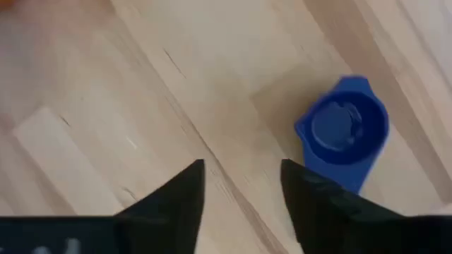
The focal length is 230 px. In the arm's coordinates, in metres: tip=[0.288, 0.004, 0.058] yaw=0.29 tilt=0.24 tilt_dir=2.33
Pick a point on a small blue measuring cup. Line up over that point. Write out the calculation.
Small blue measuring cup: pixel (342, 130)
Where the gripper would land: (247, 141)
Error right in the picture ≈ 0.066 m
Error up in the picture ≈ 0.011 m
Picture right, in the arm's axes = (cos(yaw), sin(yaw)) = (cos(0.29), sin(0.29)) = (0.958, 0.286)
Picture up, in the arm's axes = (-sin(yaw), cos(yaw)) = (-0.286, 0.958)
Move = error right * picture right + error up * picture up = 0.066 * (0.958, 0.286) + 0.011 * (-0.286, 0.958) = (0.060, 0.029) m
New position = tip + move = (0.288, 0.004) + (0.060, 0.029) = (0.348, 0.033) m
Length of the move = sqrt(0.060^2 + 0.029^2) = 0.067 m
Already lined up (within 0.02 m)? 0.067 >= 0.02, so no
